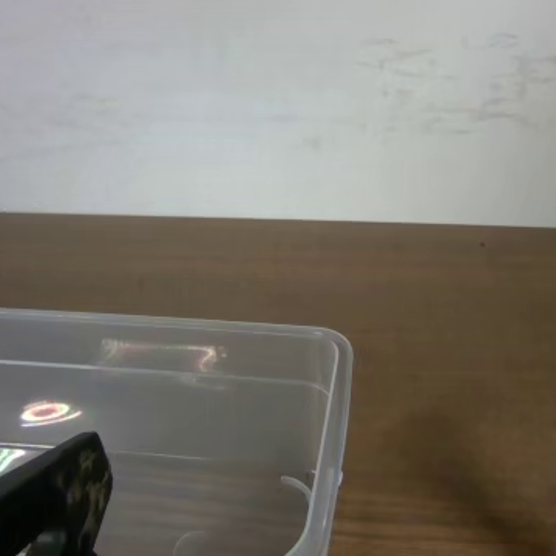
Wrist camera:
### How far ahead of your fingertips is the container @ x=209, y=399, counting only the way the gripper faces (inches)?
5.9 inches

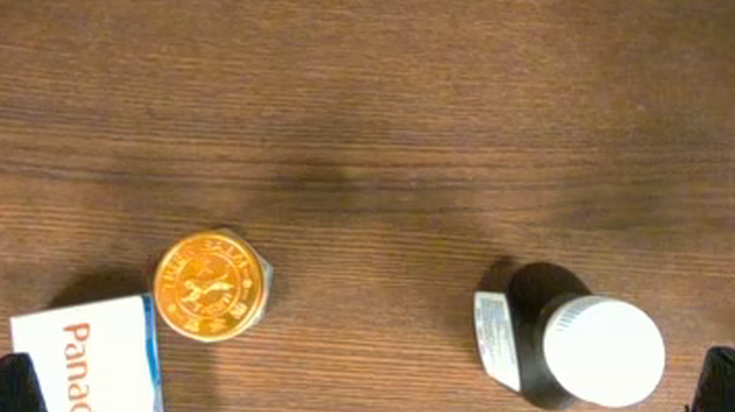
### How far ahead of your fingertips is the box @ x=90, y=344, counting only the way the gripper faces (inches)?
5.0 inches

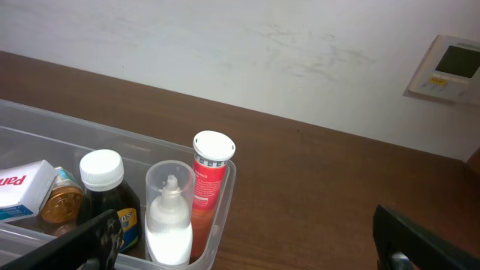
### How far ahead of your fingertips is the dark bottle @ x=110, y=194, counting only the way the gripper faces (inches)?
3.4 inches

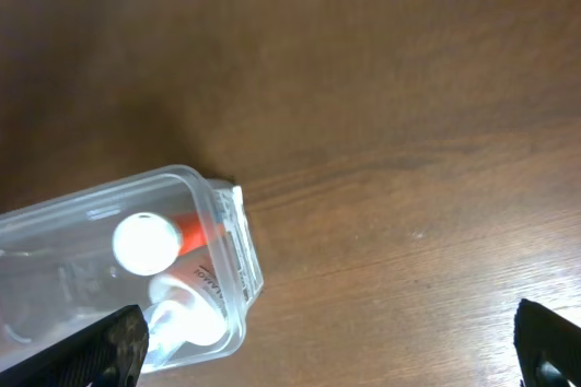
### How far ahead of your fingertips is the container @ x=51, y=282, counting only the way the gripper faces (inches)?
8.6 inches

